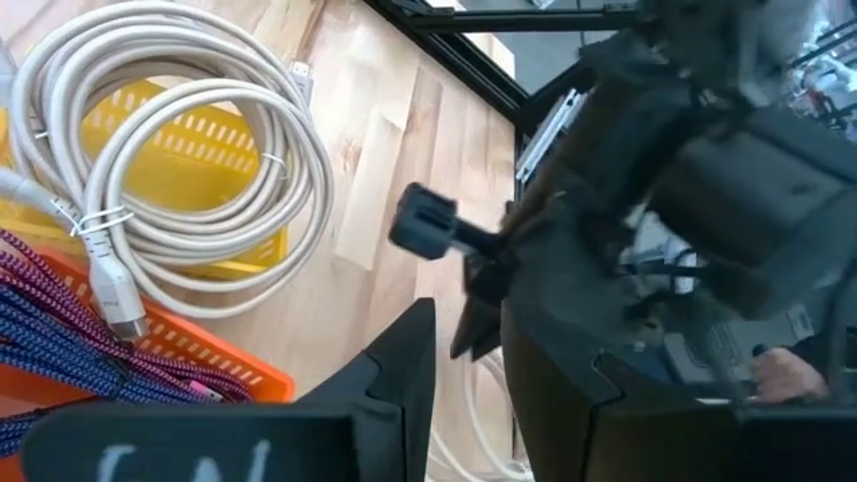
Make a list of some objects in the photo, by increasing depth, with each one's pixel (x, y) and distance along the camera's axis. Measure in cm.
blue braided cable: [32, 340]; 18.8 cm
white cable: [83, 60]; 20.1 cm
purple braided cable: [35, 280]; 20.2 cm
orange plastic basket: [170, 335]; 23.7 cm
yellow plastic basket: [204, 158]; 32.1 cm

